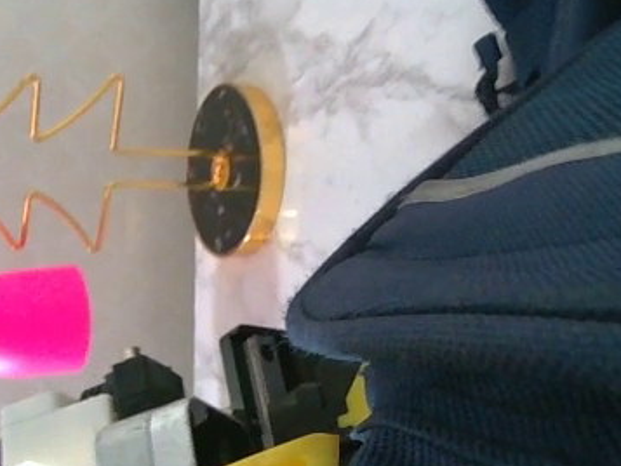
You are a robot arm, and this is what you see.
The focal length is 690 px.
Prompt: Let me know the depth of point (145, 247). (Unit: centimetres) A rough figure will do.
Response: 75 centimetres.

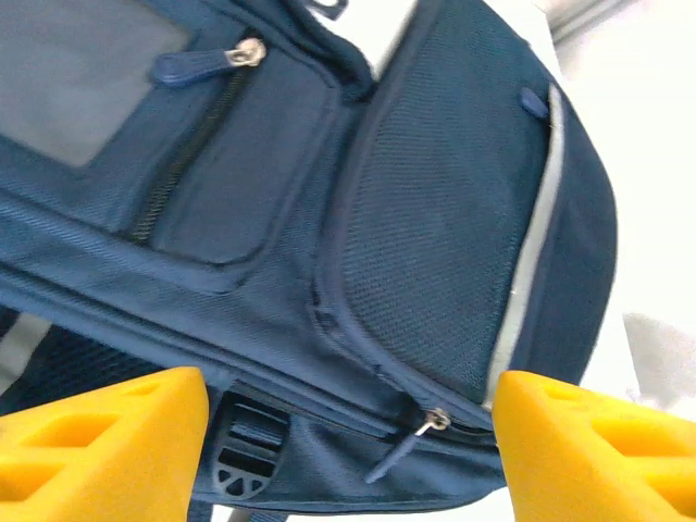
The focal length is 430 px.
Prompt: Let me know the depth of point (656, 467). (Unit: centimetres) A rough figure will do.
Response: 6 centimetres.

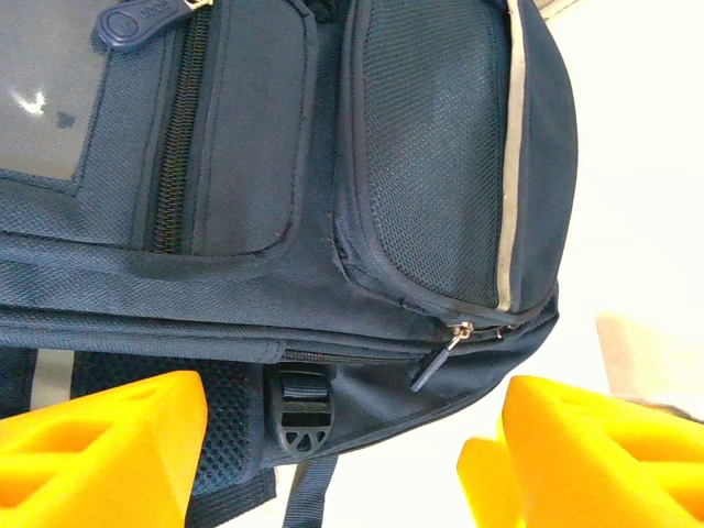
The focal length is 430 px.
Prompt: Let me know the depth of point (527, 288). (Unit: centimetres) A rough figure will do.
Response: 22 centimetres.

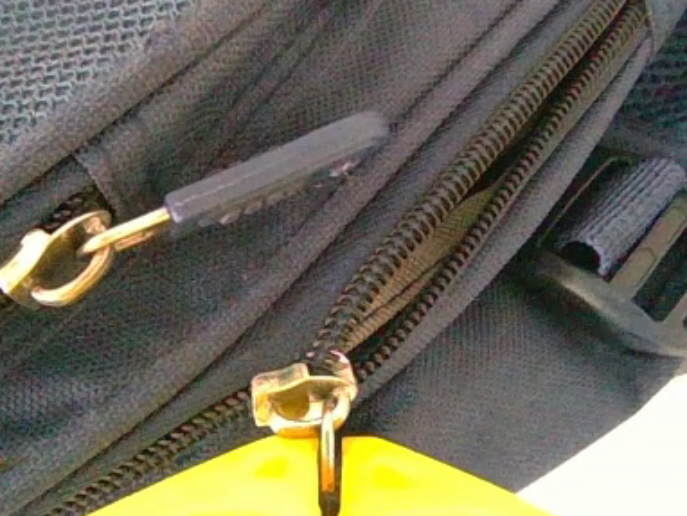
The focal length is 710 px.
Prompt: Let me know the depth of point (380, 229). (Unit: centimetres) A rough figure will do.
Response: 11 centimetres.

